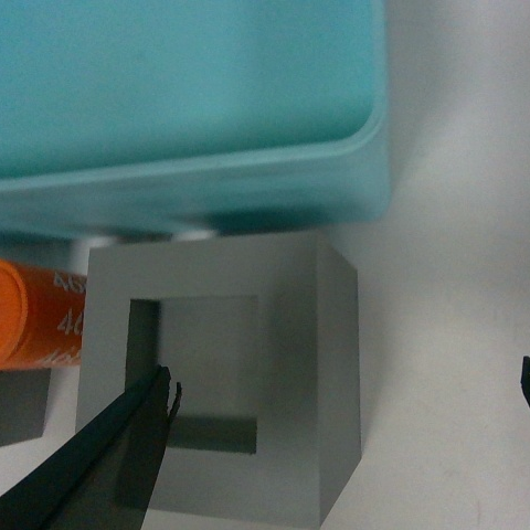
<question>Rotate the picture so its left edge becomes the top. Is the orange cylinder at (x=12, y=315) now below or above the square-recess cube at (x=257, y=309)?</question>
<answer>above</answer>
<question>If you trim the photo inward from its left edge, which gets cut off first, the orange cylinder at (x=12, y=315) or the square-recess cube at (x=257, y=309)?</question>
<answer>the orange cylinder</answer>
